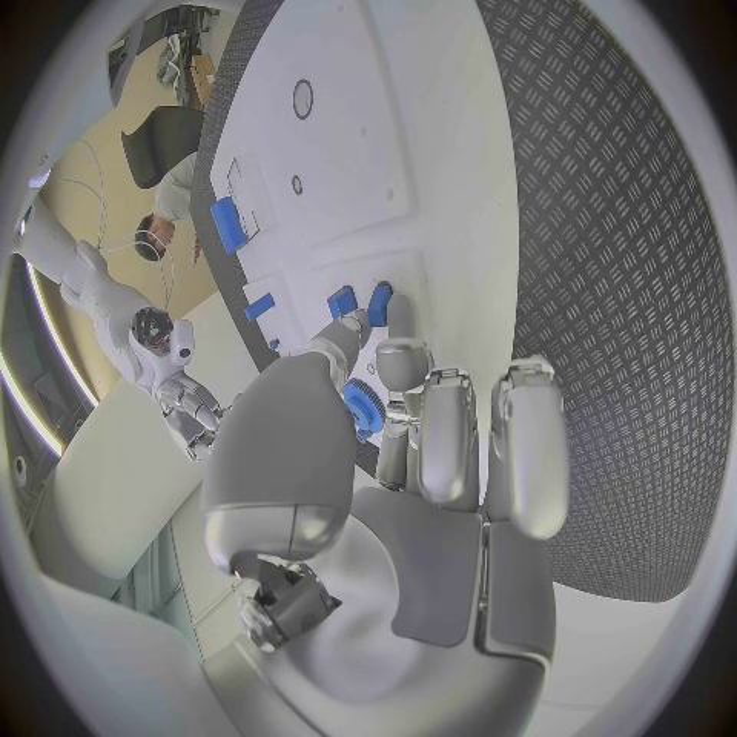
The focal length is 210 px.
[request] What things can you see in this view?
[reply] I can see my metallic hand, a white robotic arm, a blue gear, several blue blocks, a white board, a person and a black chair.
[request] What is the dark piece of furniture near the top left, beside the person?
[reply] A black chair
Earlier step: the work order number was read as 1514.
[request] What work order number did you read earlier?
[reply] The work order number I read earlier was 1514.
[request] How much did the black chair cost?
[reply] Can't tell from the photo
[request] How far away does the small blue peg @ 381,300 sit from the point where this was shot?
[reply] 12.0 centimeters.
